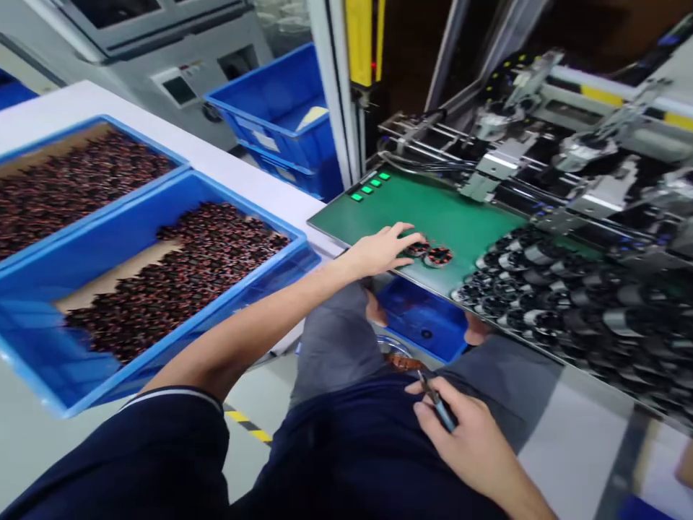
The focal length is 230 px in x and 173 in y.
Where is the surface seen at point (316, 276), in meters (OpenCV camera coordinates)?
(-0.045, 0.033, 0.359)

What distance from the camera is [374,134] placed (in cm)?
66.3

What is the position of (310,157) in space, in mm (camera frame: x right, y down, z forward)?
(-101, -402, 693)

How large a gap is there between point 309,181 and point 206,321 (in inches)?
25.70

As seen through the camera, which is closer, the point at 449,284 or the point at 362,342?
the point at 449,284

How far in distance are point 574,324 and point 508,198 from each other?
1.221 feet

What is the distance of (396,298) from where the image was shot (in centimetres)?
121.3

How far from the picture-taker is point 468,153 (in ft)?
1.642

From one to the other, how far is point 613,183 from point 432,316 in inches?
39.70

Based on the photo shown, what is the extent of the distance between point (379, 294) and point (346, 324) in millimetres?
763

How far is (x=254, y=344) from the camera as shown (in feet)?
1.005

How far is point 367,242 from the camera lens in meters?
0.398

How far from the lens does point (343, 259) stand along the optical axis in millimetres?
374

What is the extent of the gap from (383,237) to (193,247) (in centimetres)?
43.4

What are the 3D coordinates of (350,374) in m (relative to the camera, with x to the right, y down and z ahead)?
(0.010, 0.300, 0.441)

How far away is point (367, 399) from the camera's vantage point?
0.396 meters

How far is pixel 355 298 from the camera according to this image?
0.536 meters

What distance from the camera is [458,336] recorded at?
3.516 feet

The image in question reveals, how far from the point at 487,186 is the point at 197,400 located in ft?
1.994
